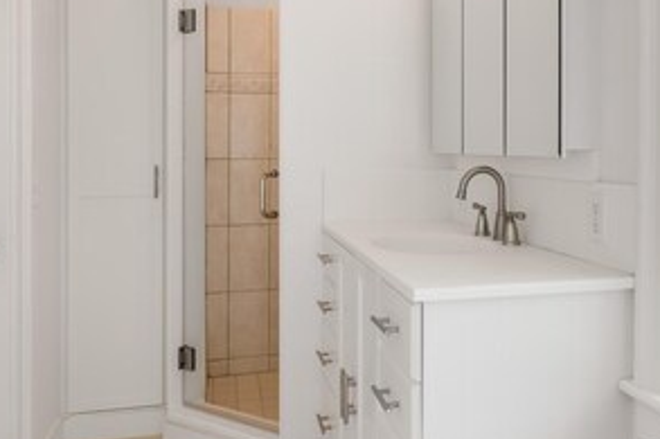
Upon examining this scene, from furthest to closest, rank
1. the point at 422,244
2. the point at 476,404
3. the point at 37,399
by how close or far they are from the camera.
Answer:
the point at 37,399 → the point at 422,244 → the point at 476,404

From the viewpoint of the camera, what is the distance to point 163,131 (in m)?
3.07

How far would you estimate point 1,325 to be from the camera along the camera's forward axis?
97.0 inches

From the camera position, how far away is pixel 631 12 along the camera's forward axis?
1.49 m

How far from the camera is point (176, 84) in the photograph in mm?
2888

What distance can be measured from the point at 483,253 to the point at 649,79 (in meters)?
0.76

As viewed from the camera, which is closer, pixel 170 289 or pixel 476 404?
pixel 476 404

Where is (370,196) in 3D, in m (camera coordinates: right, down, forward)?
(0.16, -0.09, 2.62)

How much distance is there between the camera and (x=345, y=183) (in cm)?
260

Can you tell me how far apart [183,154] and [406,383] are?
1.72 metres

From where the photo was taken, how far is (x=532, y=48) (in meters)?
1.80

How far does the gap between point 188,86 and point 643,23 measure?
6.33 feet

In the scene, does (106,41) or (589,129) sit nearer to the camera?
(589,129)

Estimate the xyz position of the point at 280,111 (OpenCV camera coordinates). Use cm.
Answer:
(-17, -39, 254)

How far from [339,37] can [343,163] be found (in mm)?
458

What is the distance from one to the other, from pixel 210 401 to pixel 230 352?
0.72ft

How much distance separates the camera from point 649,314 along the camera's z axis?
1439 mm

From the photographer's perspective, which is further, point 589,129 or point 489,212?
point 489,212

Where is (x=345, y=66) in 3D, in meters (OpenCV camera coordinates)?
(0.06, -0.56, 2.55)

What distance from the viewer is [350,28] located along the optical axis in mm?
2539

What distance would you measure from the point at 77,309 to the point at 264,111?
1185mm

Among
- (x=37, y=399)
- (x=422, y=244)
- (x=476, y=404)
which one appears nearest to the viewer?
(x=476, y=404)

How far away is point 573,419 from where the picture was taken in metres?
1.51
